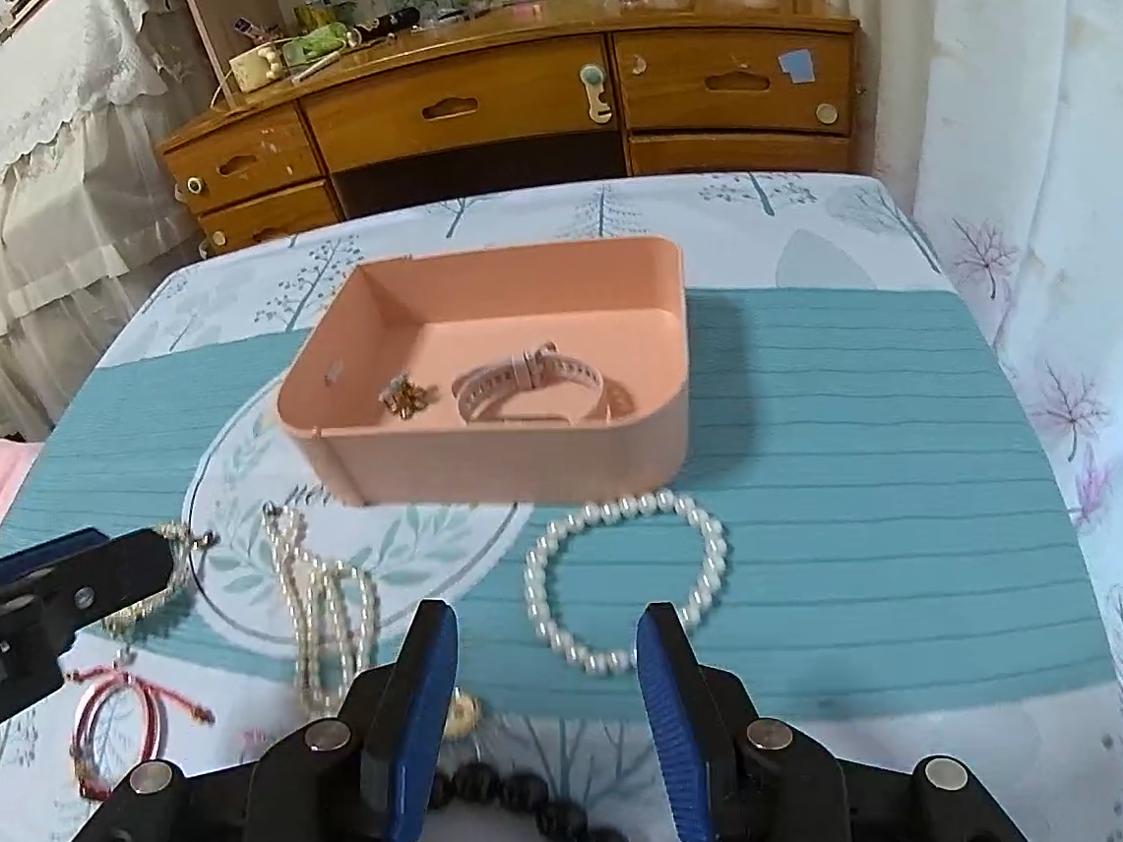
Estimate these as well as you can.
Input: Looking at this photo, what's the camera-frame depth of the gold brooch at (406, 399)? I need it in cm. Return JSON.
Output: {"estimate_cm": 29}
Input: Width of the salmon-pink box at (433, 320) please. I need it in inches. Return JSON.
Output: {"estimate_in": 8}
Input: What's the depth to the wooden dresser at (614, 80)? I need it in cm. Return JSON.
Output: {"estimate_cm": 72}
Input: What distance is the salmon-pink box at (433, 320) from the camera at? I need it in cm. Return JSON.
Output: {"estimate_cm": 34}
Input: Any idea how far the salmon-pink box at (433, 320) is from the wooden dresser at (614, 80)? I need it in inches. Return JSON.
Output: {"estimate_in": 24}
